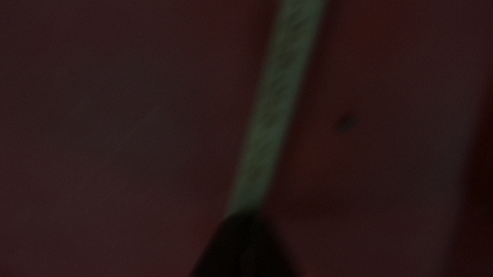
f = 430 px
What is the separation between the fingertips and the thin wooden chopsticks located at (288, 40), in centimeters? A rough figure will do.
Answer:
5 cm
